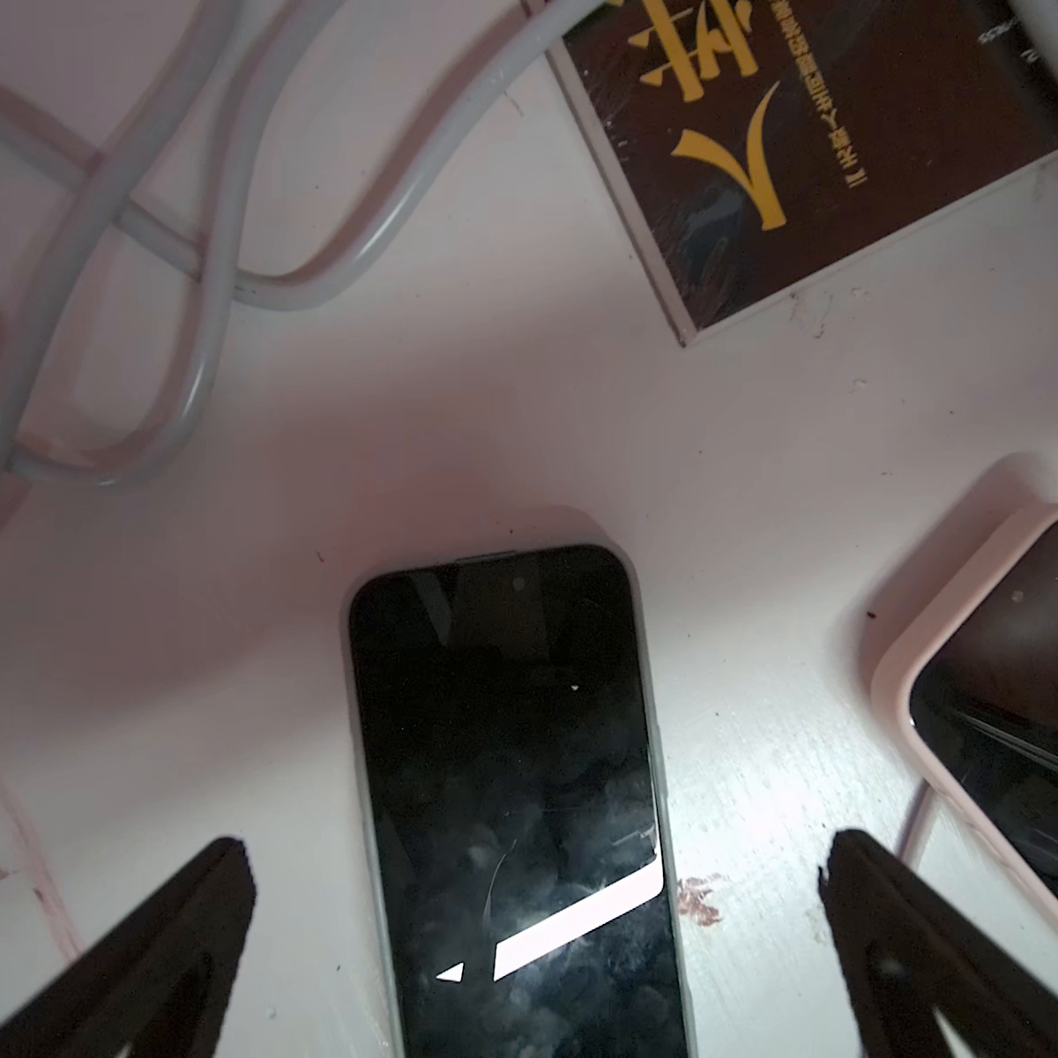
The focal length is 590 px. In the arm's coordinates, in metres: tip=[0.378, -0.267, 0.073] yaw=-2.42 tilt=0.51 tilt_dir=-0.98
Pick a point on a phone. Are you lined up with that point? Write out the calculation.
Phone: at (501, 696)
Where the gripper would land: (523, 752)
Gap right in the image ≈ -0.006 m
Gap up in the image ≈ 0.013 m
Image right, in the arm's axes = (cos(yaw), sin(yaw)) = (cos(-2.42), sin(-2.42)) = (-0.751, -0.661)
Image up, in the arm's axes = (-sin(yaw), cos(yaw)) = (0.661, -0.751)
Move = gap right × image right + gap up × image up = -0.006 × (-0.751, -0.661) + 0.013 × (0.661, -0.751) = (0.013, -0.006) m
New position = tip + move = (0.378, -0.267) + (0.013, -0.006) = (0.391, -0.273) m
Length of the move = √(0.013² + (-0.006)²) = 0.014 m
Lined up (within 0.02 m)? 0.014 < 0.02, so yes
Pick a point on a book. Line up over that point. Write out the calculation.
Book: at (783, 126)
Where the gripper would land: (523, 752)
Gap right in the image ≈ 0.064 m
Gap up in the image ≈ 0.146 m
Image right, in the arm's axes = (cos(yaw), sin(yaw)) = (cos(-2.42), sin(-2.42)) = (-0.751, -0.661)
Image up, in the arm's axes = (-sin(yaw), cos(yaw)) = (0.661, -0.751)
Move = gap right × image right + gap up × image up = 0.064 × (-0.751, -0.661) + 0.146 × (0.661, -0.751) = (0.048, -0.152) m
New position = tip + move = (0.378, -0.267) + (0.048, -0.152) = (0.426, -0.419) m
Length of the move = √(0.048² + (-0.152)²) = 0.159 m
Lined up before the move (within 0.02 m)? 0.159 ≥ 0.02, so no
